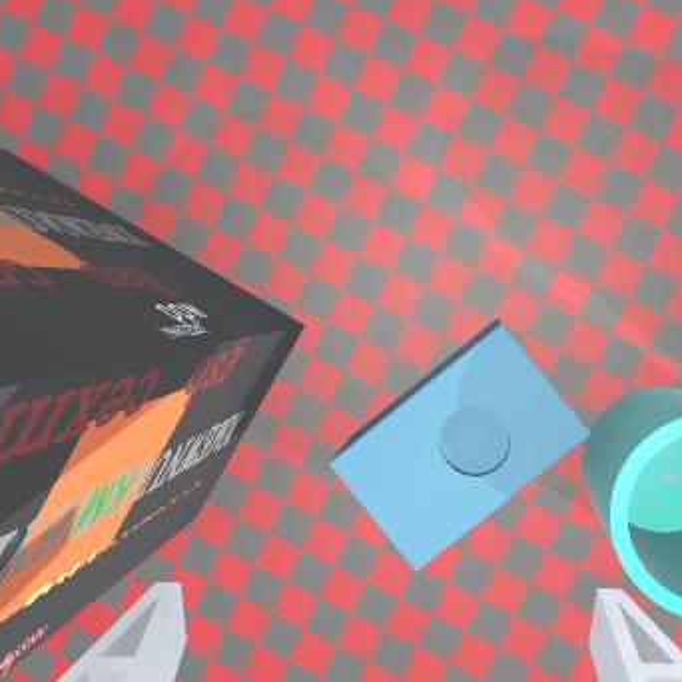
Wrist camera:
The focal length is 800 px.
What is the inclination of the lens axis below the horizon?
80°
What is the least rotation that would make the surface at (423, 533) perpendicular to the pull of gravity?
0°
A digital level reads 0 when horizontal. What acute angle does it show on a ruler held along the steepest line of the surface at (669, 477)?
0°
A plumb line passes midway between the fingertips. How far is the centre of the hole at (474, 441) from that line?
2 centimetres
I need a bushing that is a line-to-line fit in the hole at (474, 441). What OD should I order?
2 centimetres
